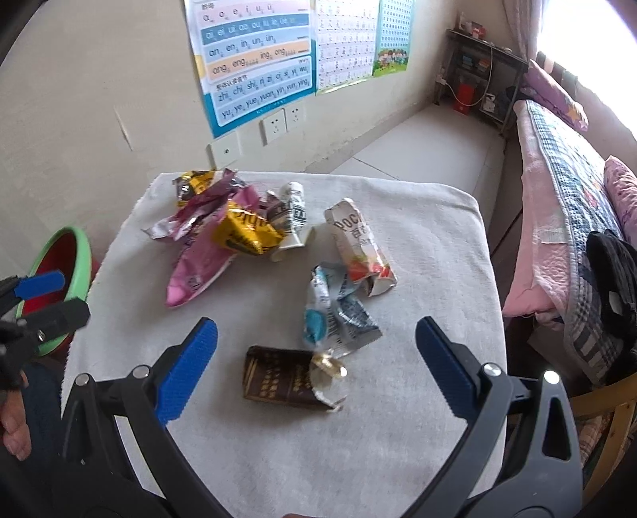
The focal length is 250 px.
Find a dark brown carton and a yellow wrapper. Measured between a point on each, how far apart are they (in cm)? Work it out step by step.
Dark brown carton: pixel (279, 377), depth ≈ 18.2 cm
Yellow wrapper: pixel (243, 235), depth ≈ 21.2 cm
Offset across the image ≈ 12.3 cm
Depth offset = 21.2 - 18.2 = 3.0 cm
Straight-line distance = √(offset across the image² + depth offset²) = √(12.3² + 3.0²) = 12.7 cm
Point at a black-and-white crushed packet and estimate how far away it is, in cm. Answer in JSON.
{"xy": [291, 215], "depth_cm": 24.2}
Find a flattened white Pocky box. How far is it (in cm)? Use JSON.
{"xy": [358, 247], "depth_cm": 22.1}
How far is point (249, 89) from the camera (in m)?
0.51
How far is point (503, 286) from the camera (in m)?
0.39
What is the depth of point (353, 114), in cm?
93.7
